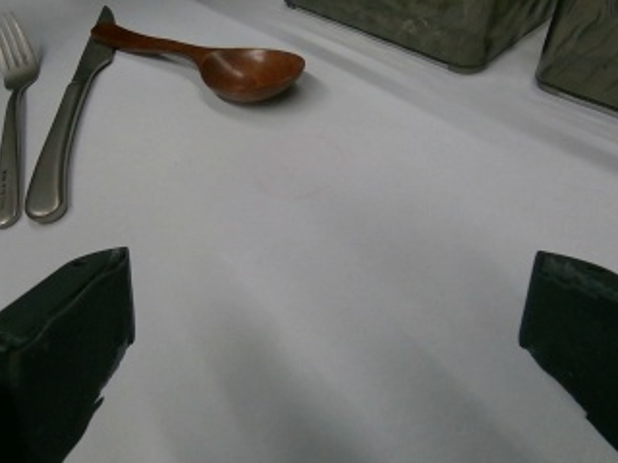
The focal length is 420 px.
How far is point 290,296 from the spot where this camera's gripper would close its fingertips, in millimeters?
37

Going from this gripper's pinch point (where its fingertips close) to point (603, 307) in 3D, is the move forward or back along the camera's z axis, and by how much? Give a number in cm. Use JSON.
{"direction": "back", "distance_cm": 4.4}

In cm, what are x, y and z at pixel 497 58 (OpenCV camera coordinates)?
(9.1, -8.4, 20.9)

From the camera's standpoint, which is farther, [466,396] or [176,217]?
[176,217]

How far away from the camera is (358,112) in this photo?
0.199m

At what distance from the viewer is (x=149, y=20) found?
0.300 metres

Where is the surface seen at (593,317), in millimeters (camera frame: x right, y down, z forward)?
(46, 14, 71)

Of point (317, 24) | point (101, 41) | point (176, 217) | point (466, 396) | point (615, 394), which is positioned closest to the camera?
point (615, 394)

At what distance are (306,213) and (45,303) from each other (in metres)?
0.115

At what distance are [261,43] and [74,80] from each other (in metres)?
0.120

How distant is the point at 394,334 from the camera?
13.2cm

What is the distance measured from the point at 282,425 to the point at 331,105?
14.7 cm

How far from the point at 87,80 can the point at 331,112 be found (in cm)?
16.1

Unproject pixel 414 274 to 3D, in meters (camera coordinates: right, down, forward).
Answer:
(0.035, 0.015, 0.143)

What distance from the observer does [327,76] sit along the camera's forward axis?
0.727 ft

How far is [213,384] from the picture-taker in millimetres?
129

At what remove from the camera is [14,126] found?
0.234 m

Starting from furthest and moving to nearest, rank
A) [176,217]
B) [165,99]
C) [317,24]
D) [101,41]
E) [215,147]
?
[101,41]
[317,24]
[165,99]
[215,147]
[176,217]

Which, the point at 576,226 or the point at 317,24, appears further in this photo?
the point at 317,24

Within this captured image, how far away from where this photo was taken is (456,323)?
0.430 ft

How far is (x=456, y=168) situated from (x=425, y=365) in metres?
0.082

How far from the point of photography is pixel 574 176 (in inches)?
6.25

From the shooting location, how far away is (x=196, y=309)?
0.147 meters

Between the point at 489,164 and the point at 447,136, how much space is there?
2.3 centimetres

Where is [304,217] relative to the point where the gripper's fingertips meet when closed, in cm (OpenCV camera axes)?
(-0.4, -1.2, 5.3)

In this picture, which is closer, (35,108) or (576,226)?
(576,226)

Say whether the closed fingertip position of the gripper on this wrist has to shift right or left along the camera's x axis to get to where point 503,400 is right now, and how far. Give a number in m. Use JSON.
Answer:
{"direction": "right", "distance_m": 0.050}
